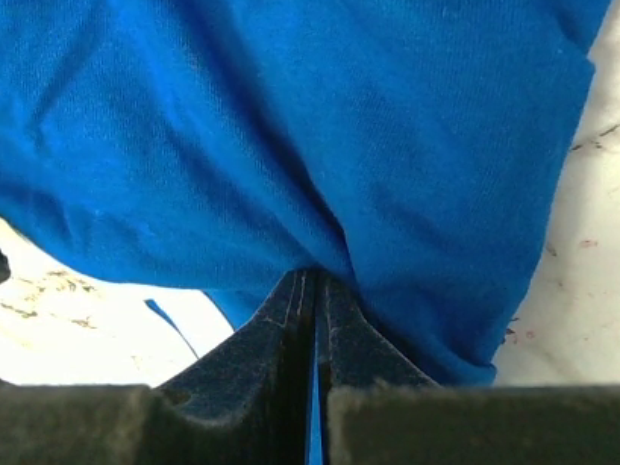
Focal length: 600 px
### Is the blue cloth located at (226, 64) on the left or right of the gripper as seen in the photo?
Left.

### What's the range from the camera to the blue cloth located at (226, 64)?
Roughly 12.2 centimetres.

